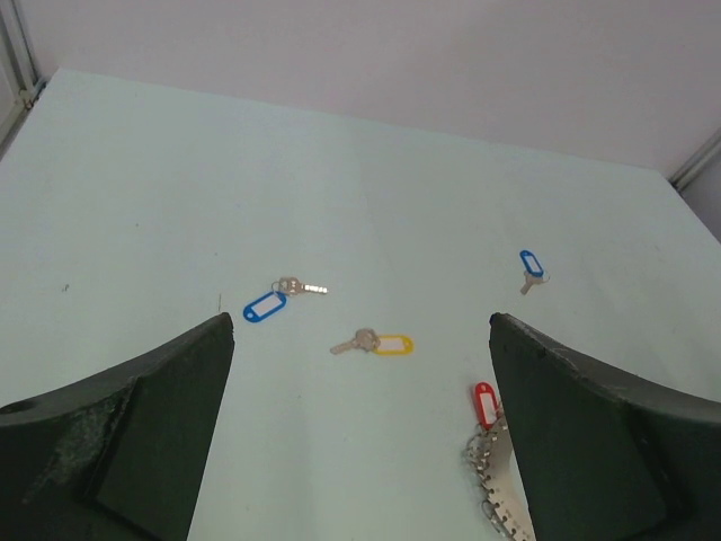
Q1. Depth to the surface at 543,81, please. I need it in centimetres.
A1. Around 71.3 cm.

Q2. How far from the camera would you say the surface at 32,258 is (centimetres)?
A2. That's 41.2 cm.

Q3. Would you say the surface at 446,293 or the surface at 217,499 is farther from the camera?
A3. The surface at 446,293, by depth.

